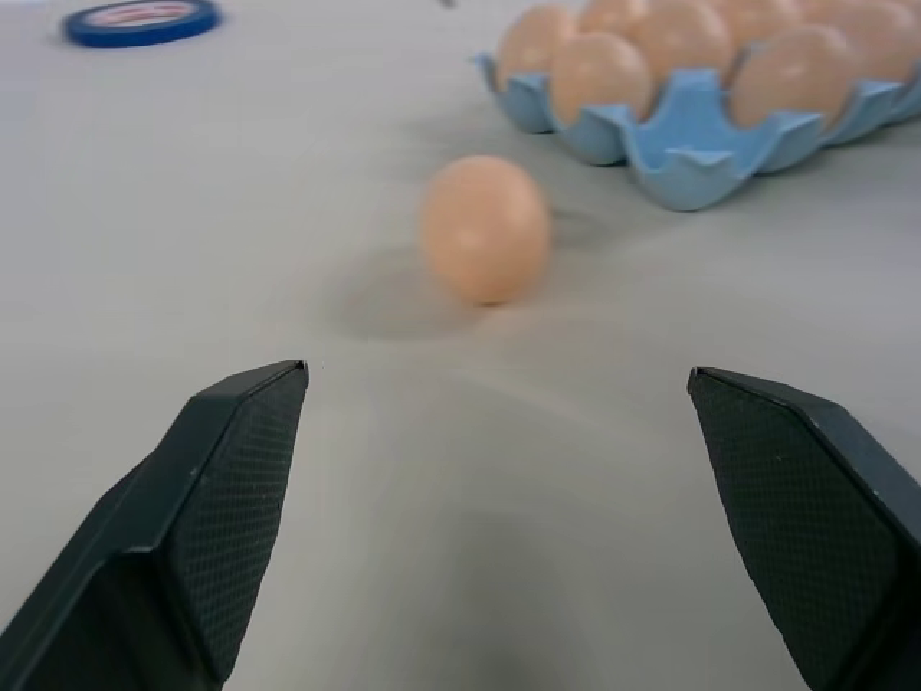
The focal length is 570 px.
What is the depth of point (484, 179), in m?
0.16
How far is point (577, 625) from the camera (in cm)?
9.7
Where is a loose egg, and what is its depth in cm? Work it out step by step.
Location: (487, 228)
Edges: (484, 156), (484, 304)
Size in pixels = 304 - 156 = 148 px
Real size ≈ 4.5 cm
Distance = focal length × real size / size in pixels = 570 × 4.5 / 148 = 17.3 cm
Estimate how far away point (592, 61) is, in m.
0.21
